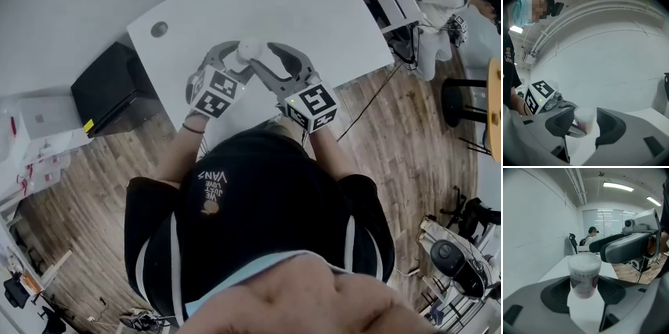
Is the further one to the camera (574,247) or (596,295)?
(574,247)

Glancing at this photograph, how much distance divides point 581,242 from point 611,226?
2206 millimetres

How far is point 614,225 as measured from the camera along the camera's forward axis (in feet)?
7.81

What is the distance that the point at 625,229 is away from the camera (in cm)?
11.2

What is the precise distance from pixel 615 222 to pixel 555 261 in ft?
10.46

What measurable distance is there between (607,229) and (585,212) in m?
1.46

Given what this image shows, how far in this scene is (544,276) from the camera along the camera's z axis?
1.109 feet

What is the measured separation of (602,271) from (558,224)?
3.893ft

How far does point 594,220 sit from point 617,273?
260.7cm

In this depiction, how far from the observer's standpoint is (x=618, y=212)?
2.14 meters

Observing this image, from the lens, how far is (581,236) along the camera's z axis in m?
2.67

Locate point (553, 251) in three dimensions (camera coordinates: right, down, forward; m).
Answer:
(-0.588, -0.001, 0.819)

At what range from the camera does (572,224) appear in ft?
5.71

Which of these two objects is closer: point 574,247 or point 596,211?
point 574,247

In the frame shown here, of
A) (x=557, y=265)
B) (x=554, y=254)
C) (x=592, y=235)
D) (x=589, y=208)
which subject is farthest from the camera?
(x=589, y=208)

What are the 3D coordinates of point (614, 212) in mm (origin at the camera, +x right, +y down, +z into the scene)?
(1604, -2144, 2150)

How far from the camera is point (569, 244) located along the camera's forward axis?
1.49 m

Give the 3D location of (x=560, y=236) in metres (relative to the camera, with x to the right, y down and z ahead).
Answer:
(-0.572, -0.335, 1.041)

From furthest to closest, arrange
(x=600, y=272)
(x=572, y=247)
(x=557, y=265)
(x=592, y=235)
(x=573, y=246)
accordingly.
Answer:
(x=572, y=247) → (x=592, y=235) → (x=573, y=246) → (x=557, y=265) → (x=600, y=272)

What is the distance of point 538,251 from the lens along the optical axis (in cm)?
51.7

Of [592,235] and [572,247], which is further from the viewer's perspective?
[572,247]

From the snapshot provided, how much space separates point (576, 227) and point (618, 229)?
2293mm

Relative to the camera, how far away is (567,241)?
1327mm
